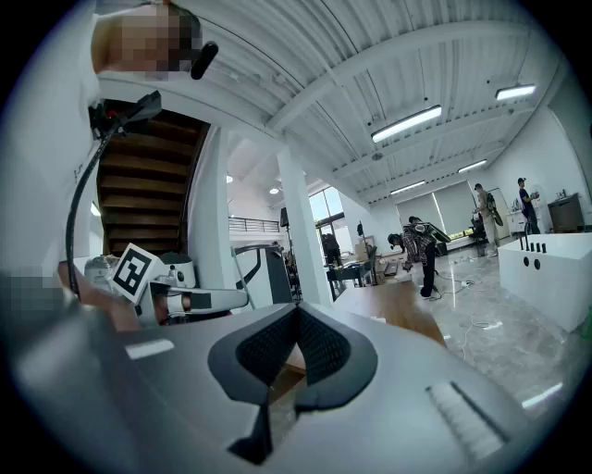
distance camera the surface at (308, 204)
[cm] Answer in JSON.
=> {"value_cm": 169.4}
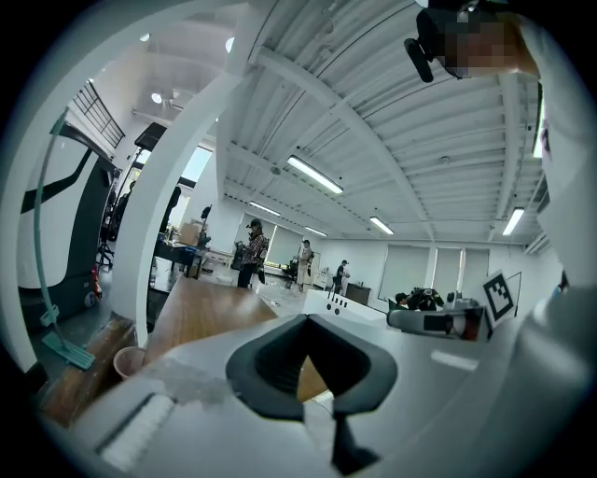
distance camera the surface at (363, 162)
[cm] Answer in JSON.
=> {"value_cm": 205.5}
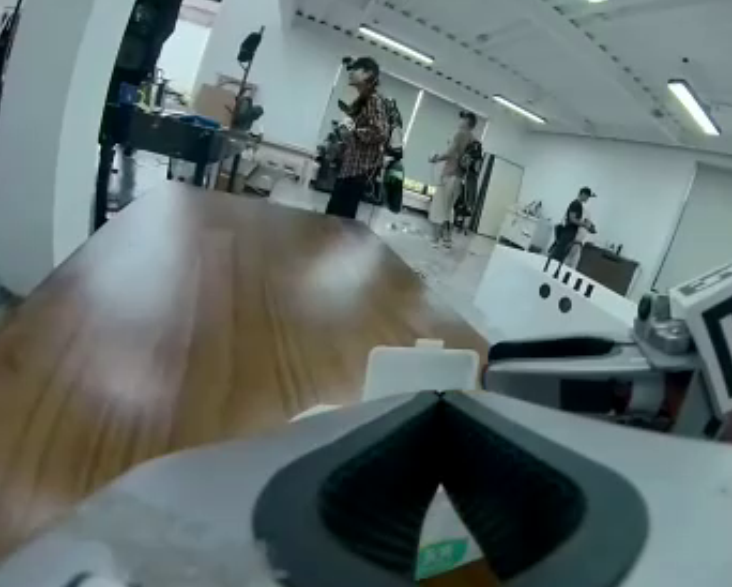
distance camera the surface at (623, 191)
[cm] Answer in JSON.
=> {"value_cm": 353.7}
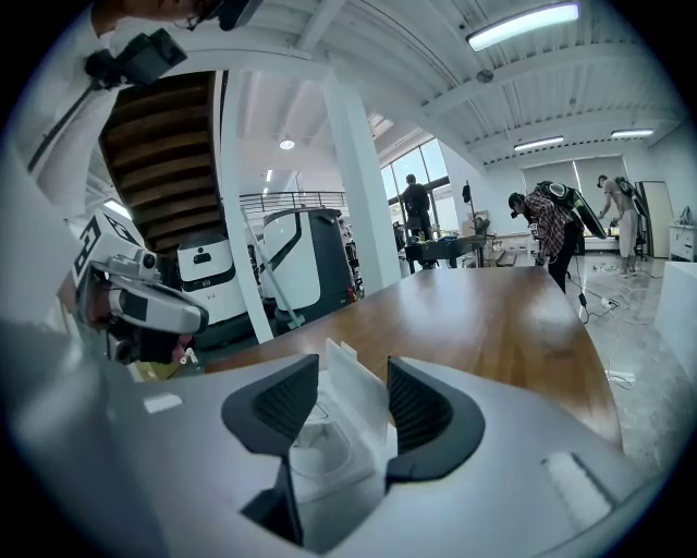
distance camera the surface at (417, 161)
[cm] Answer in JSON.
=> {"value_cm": 559.9}
